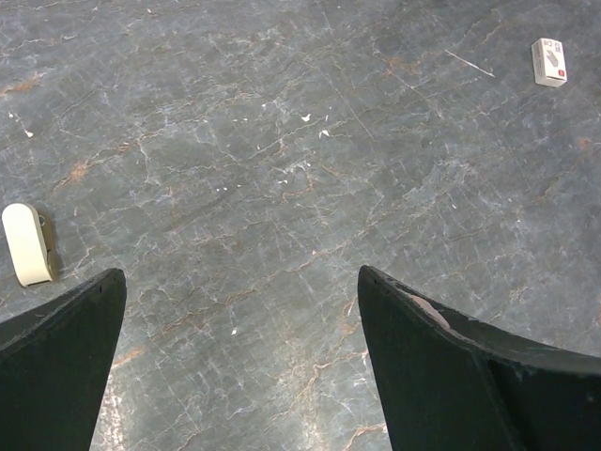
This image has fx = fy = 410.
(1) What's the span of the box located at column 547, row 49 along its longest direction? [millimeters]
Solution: Roughly 60 millimeters.
